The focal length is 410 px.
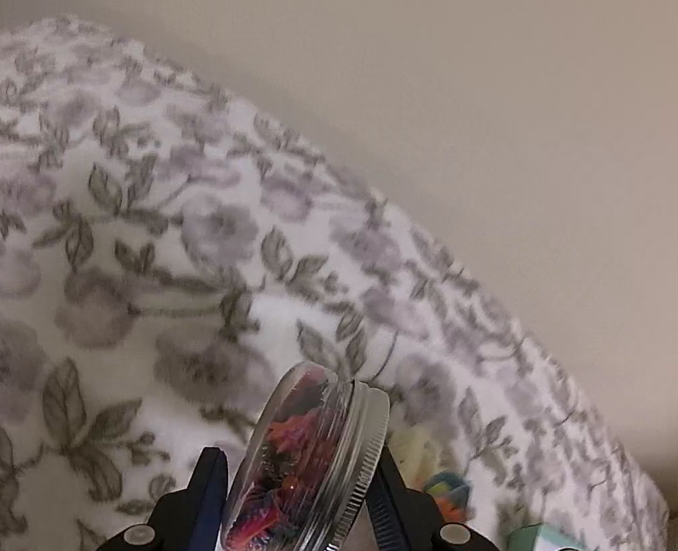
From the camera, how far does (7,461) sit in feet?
0.46

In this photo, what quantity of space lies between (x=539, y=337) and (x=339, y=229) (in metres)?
0.28

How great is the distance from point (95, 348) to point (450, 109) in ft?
1.26

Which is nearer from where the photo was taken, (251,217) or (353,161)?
(251,217)

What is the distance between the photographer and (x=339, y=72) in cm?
41.8

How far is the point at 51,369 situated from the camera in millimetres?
183

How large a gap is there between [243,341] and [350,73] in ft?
1.05

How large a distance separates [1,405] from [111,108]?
0.31 m

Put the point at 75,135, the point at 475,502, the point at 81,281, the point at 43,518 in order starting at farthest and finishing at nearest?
the point at 75,135 > the point at 475,502 > the point at 81,281 > the point at 43,518

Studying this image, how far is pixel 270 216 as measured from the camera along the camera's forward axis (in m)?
0.35

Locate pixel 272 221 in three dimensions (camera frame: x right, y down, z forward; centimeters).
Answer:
(-5.5, -4.7, 34.3)

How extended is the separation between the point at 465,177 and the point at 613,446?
396mm

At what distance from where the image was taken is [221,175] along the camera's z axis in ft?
1.15

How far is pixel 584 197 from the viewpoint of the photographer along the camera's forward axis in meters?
0.37

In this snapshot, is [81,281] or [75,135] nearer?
[81,281]

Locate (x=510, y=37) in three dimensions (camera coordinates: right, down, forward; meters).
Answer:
(0.173, -0.244, 0.333)

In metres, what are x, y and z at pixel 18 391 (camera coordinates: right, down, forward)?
(-0.173, 0.055, 0.165)

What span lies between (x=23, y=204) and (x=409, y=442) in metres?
0.32

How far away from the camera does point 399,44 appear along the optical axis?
0.38 m

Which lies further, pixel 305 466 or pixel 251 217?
pixel 251 217

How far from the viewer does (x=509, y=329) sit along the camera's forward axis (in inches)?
16.81

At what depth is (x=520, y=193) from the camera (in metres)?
0.40

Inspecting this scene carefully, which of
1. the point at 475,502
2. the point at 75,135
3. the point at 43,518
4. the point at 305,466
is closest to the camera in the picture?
the point at 305,466
